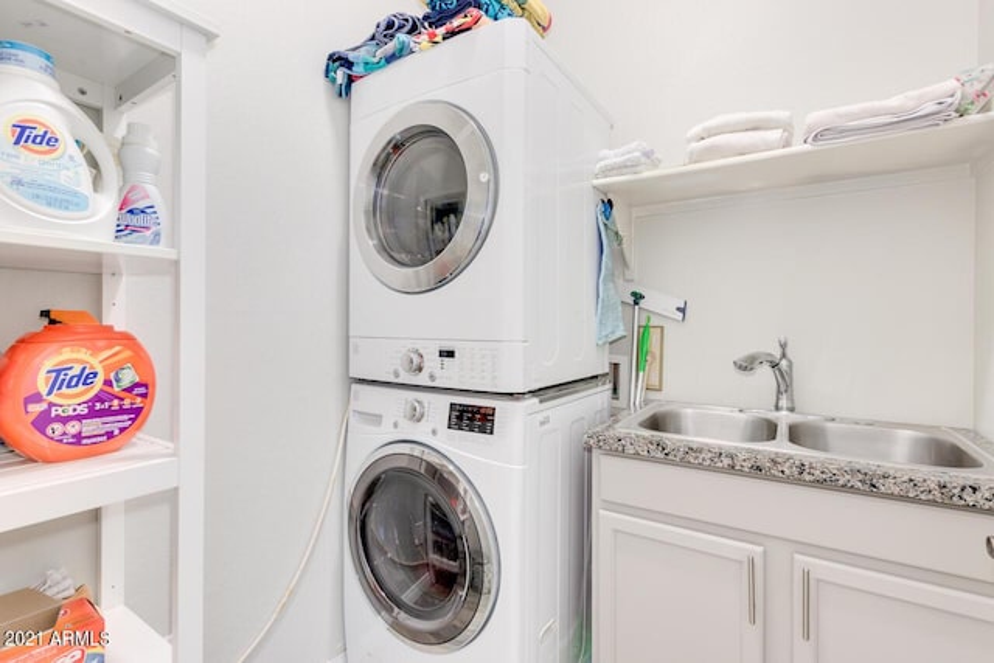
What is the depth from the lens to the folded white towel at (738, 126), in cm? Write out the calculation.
Edges: (689, 129), (792, 120)
True size across the view ≈ 32.5 cm
Size in the image = sqrt((792 - 689)^2 + (129 - 120)^2) = 103 px
Focal length ≈ 470 px
Depth = focal length * true size / size in the image = 470 * 32.5 / 103 = 148.3 cm
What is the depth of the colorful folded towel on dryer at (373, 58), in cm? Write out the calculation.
Edges: (328, 82), (422, 18)
True size across the view ≈ 38.2 cm
Size in the image = sqrt((422 - 328)^2 + (82 - 18)^2) = 114 px
Depth = focal length * true size / size in the image = 470 * 38.2 / 114 = 157.5 cm
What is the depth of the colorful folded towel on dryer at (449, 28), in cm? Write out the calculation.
Edges: (413, 48), (487, 16)
True size across the view ≈ 24.4 cm
Size in the image = sqrt((487 - 413)^2 + (48 - 16)^2) = 81 px
Depth = focal length * true size / size in the image = 470 * 24.4 / 81 = 141.6 cm
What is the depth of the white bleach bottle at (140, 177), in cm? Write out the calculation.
Edges: (144, 123), (139, 245)
True size across the view ≈ 22.8 cm
Size in the image = sqrt((144 - 139)^2 + (245 - 123)^2) = 122 px
Depth = focal length * true size / size in the image = 470 * 22.8 / 122 = 87.8 cm
